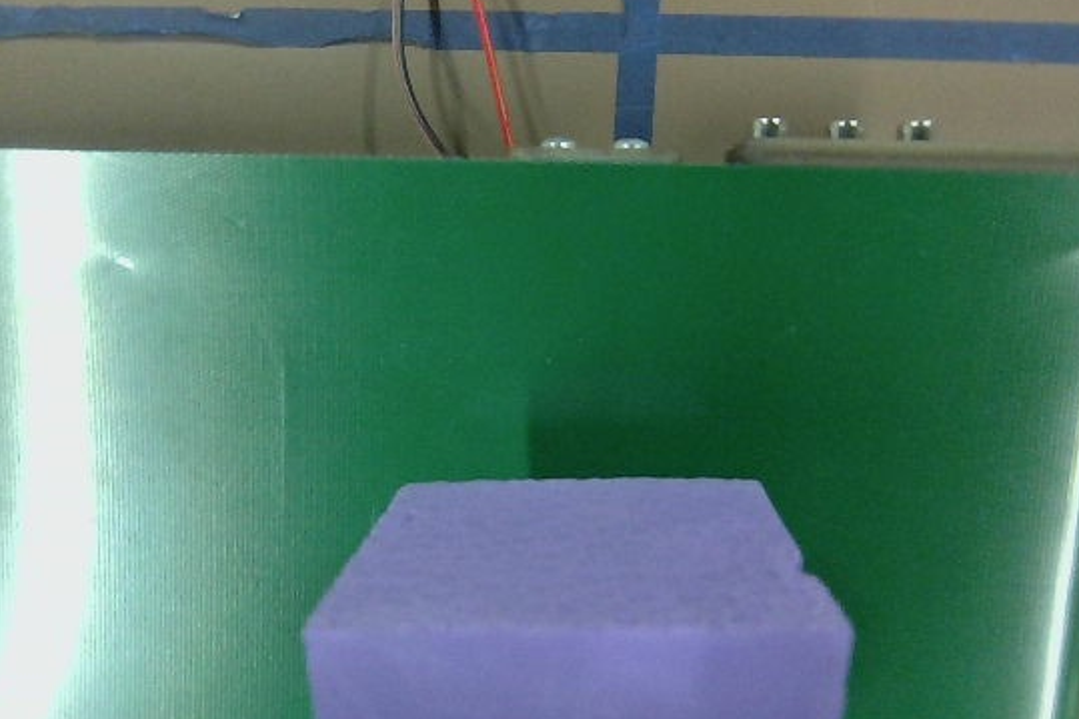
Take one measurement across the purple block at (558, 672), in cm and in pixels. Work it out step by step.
True size ≈ 6.6 cm
Edge pixels: (311, 672), (845, 672)
Apparent size = 845 − 311 = 534 px
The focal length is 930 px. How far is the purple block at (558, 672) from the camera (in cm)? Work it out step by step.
Depth = focal length × true size / apparent size = 930 × 6.6 / 534 = 11.5 cm
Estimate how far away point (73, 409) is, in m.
0.195
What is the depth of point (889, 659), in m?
0.188
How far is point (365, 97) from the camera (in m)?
0.247
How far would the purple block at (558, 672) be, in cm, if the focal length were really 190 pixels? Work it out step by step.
Depth = focal length × true size / apparent size = 190 × 6.6 / 534 = 2.3 cm
